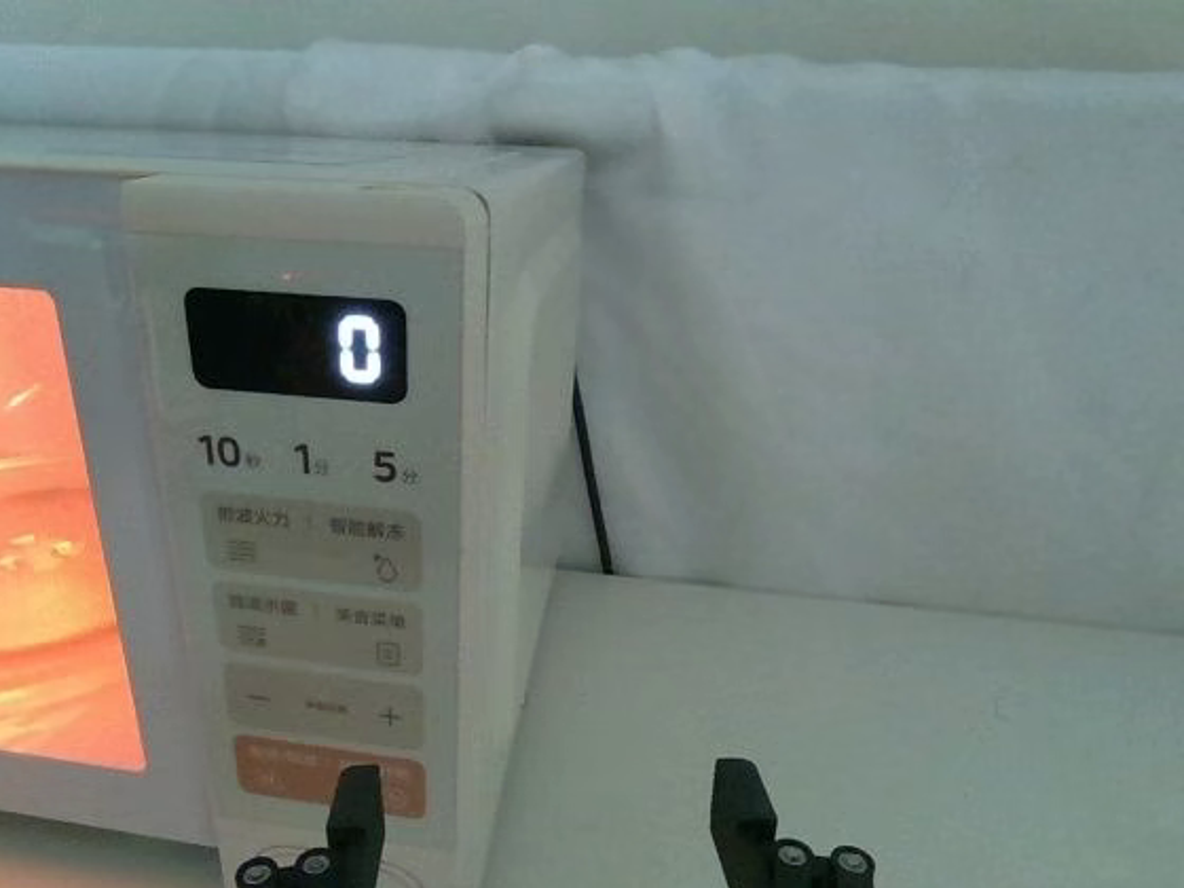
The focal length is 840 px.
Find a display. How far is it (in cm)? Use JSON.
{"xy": [280, 343], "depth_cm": 19.0}
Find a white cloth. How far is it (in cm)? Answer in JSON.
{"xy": [880, 358], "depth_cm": 44.6}
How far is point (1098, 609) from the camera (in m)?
0.488
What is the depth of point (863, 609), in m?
0.505
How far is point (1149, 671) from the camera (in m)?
0.457
